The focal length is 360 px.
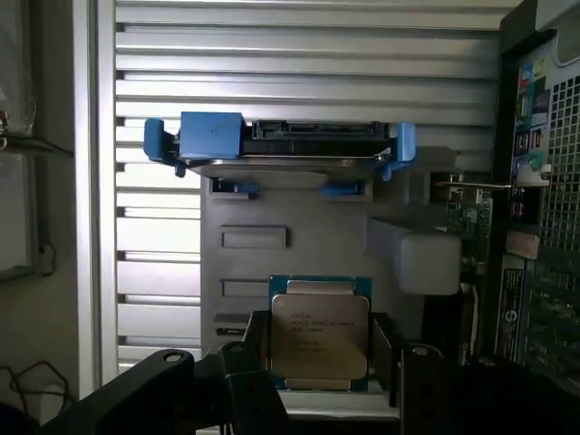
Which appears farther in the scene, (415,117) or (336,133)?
(415,117)

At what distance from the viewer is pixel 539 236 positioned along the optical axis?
250 millimetres

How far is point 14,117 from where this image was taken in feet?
3.303

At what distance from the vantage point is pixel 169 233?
1.040ft

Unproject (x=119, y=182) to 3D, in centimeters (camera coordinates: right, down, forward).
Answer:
(-15.1, -3.5, 31.5)

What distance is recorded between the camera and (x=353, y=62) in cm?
30.2

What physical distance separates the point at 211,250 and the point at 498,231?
0.796 ft

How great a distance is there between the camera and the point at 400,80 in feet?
0.990

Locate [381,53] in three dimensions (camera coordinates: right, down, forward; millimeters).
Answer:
(78, -143, 300)

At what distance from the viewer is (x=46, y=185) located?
3.774 feet

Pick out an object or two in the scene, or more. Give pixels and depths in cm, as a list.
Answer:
- cpu (319,331): 13.9 cm

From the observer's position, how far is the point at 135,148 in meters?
0.313

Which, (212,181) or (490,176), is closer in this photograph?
(212,181)

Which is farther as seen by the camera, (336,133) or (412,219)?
(412,219)

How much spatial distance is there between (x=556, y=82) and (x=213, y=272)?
0.292 meters

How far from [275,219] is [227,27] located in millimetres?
169

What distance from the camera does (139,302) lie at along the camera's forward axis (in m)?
0.324

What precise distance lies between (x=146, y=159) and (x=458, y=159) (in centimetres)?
27.2
